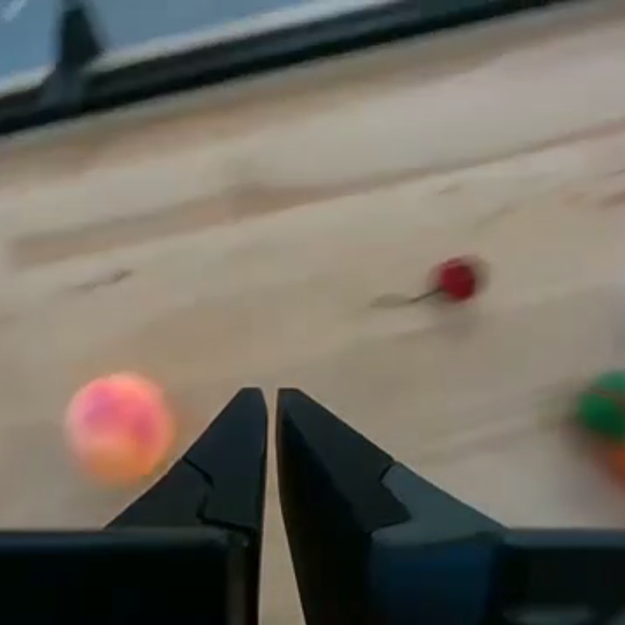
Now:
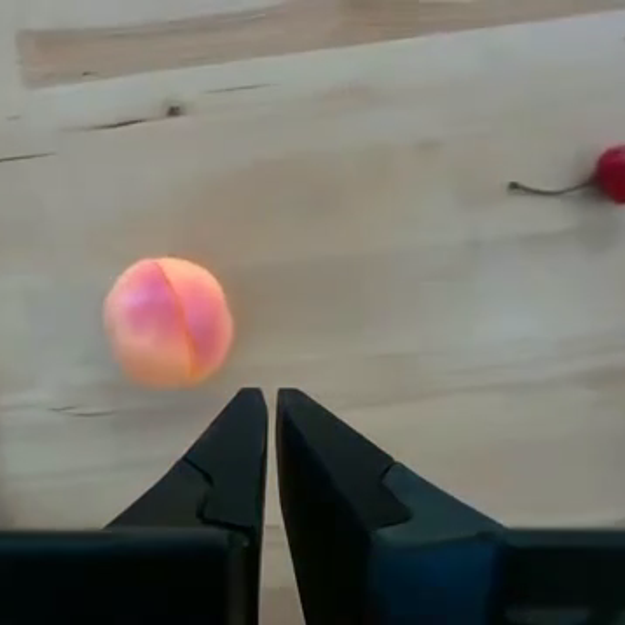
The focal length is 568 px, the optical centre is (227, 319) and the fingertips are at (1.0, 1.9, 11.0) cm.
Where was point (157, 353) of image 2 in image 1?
[108, 447]
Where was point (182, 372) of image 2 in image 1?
[129, 463]
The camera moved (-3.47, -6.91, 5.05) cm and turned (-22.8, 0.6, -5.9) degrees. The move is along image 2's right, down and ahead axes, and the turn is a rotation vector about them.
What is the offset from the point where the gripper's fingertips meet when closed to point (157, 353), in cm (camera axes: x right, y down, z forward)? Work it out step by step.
Same point in image 1: (108, 447)
Lens distortion: small
With the camera's turn undone = (108, 447) rotated by (22.8, -0.6, 5.9) degrees = (102, 205)
Parallax in y = 205 - 353 = -148 px
Pixels from centre = 205 - 319 = -114 px
Depth = (focal length * move down - pixels from centre * move ahead) / parallax = (568 * (-6.91) - (-114) * 5.05) / (-148) = (-3924.88 - (-575.7)) / (-148) = -3349.18 / (-148) = 22.6 cm
Right of the camera = (x - centre x) * depth / focal length = (157 - 227) * 22.6 / 568 = -2.8 cm
Down from the camera = (y - centre y) * depth / focal length = (353 - 319) * 22.6 / 568 = 1.4 cm
From the fingertips = (right, down, depth) - fingertips = (-2.8, 1.4, 22.6) - (1.0, 1.9, 11.0) = (-3.8, -0.5, 11.6) cm
Is that point where the fingertips would close? no
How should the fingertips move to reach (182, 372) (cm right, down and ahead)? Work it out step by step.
Same point in image 1: (129, 463)
Lens distortion: small
With the camera's turn undone = (129, 463) rotated by (22.8, -0.6, 5.9) degrees = (122, 223)
Parallax in y = 223 - 372 = -149 px
Pixels from centre = 223 - 319 = -96 px
Depth = (focal length * move down - pixels from centre * move ahead) / parallax = (568 * (-6.91) - (-96) * 5.05) / (-149) = (-3924.88 - (-484.8)) / (-149) = -3440.08 / (-149) = 23.1 cm
Right of the camera = (x - centre x) * depth / focal length = (182 - 227) * 23.1 / 568 = -1.8 cm
Down from the camera = (y - centre y) * depth / focal length = (372 - 319) * 23.1 / 568 = 2.2 cm
From the fingertips = (right, down, depth) - fingertips = (-1.8, 2.2, 23.1) - (1.0, 1.9, 11.0) = (-2.8, 0.3, 12.1) cm
Is that point where the fingertips would close? no
